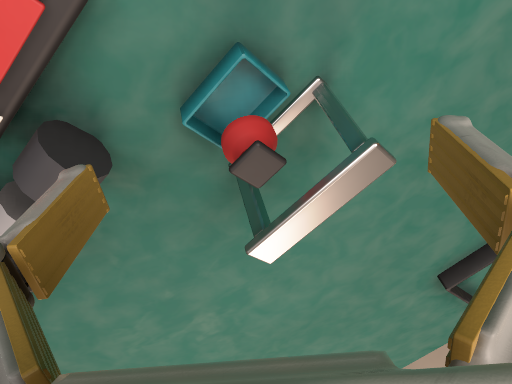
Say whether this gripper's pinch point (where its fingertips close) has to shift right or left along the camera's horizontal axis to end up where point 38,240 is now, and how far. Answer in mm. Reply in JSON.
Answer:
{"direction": "left", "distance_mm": 75}

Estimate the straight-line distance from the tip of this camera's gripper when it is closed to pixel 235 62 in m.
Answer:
0.145

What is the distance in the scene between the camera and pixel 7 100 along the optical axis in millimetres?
271

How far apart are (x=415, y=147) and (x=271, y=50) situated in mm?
207

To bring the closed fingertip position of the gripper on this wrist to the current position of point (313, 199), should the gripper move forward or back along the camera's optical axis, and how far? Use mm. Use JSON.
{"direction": "forward", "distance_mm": 108}

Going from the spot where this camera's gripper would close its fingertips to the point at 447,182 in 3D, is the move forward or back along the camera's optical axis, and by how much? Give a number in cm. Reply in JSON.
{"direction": "back", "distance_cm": 2.2}

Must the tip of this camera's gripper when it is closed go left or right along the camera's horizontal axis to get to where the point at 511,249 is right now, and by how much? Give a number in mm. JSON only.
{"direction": "right", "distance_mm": 57}

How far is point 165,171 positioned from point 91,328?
280mm

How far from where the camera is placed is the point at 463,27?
34.0cm

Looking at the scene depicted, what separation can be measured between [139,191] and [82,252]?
0.343 ft

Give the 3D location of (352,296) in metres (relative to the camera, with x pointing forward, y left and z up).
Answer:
(0.621, -0.153, -0.166)

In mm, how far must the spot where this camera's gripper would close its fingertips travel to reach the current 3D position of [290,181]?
248

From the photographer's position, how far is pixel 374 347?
78.6 centimetres

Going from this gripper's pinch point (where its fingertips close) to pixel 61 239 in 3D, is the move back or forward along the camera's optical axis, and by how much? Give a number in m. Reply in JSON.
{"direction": "back", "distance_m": 0.025}

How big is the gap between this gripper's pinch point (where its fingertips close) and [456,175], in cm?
7.8

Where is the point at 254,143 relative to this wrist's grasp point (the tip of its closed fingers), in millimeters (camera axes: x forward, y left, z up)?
(77, 2, 20)

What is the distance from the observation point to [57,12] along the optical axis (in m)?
0.242

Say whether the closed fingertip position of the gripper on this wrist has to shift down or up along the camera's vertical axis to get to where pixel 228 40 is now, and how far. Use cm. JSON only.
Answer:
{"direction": "up", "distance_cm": 10.5}

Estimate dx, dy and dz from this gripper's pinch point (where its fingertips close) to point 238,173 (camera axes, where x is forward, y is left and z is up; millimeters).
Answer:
(88, 12, 1)

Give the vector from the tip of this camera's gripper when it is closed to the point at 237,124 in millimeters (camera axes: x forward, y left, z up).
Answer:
(95, 13, 35)
